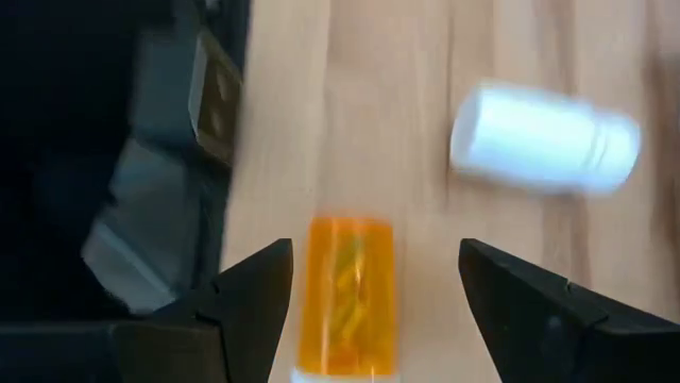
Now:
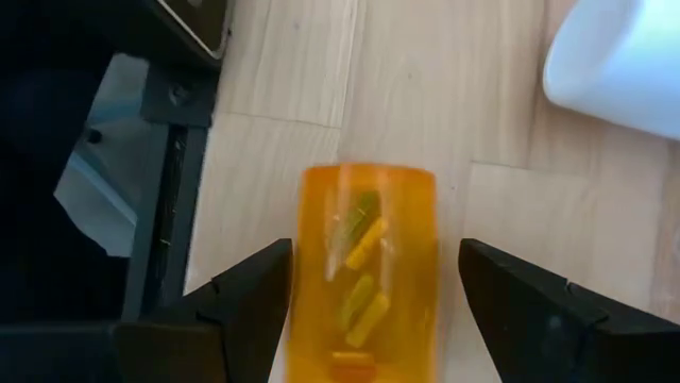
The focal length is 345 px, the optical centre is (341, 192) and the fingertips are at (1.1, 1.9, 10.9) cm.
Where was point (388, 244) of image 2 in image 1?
[364, 272]
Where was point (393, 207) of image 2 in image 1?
[367, 247]
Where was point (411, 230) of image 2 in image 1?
[379, 263]
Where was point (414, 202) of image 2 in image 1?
[380, 244]
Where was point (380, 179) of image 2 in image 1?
[358, 227]
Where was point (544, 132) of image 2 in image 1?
[455, 192]
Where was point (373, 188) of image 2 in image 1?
[353, 234]
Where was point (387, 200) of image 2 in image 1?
[362, 242]
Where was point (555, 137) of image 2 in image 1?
[463, 196]
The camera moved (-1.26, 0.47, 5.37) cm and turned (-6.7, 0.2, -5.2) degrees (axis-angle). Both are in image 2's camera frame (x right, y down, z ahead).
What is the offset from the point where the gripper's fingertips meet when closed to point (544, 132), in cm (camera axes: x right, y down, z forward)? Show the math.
Match in image 1: (455, 192)
Lens distortion: small
With the camera's turn undone = (455, 192) rotated by (6.7, -0.2, 5.2) degrees = (456, 162)
Parallax in x = 456 - 544 = -88 px
Pixels from centre = 456 - 341 = 115 px
Depth = (focal length * move right - pixels from centre * move ahead) / parallax = (345 * (-1.26) - 115 * 5.37) / (-88) = (-434.7 - 617.55) / (-88) = -1052.25 / (-88) = 12.0 cm
Right of the camera = (x - centre x) * depth / focal length = (544 - 341) * 12.0 / 345 = 7.1 cm
Down from the camera = (y - centre y) * depth / focal length = (132 - 192) * 12.0 / 345 = -2.1 cm
Offset = (right, down, depth) - fingertips = (7.1, -2.1, 12.0) - (1.1, 1.9, 10.9) = (6.0, -4.0, 1.1) cm
Between the fingers? no
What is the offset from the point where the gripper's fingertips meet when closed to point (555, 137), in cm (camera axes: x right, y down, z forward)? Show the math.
Match in image 1: (463, 196)
Lens distortion: small
With the camera's turn undone = (463, 196) rotated by (6.7, -0.2, 5.2) degrees = (463, 167)
Parallax in x = 463 - 555 = -92 px
Pixels from centre = 463 - 341 = 122 px
Depth = (focal length * move right - pixels from centre * move ahead) / parallax = (345 * (-1.26) - 122 * 5.37) / (-92) = (-434.7 - 655.14) / (-92) = -1089.84 / (-92) = 11.8 cm
Right of the camera = (x - centre x) * depth / focal length = (555 - 341) * 11.8 / 345 = 7.3 cm
Down from the camera = (y - centre y) * depth / focal length = (137 - 192) * 11.8 / 345 = -1.9 cm
Offset = (right, down, depth) - fingertips = (7.3, -1.9, 11.8) - (1.1, 1.9, 10.9) = (6.2, -3.8, 0.9) cm
Between the fingers? no
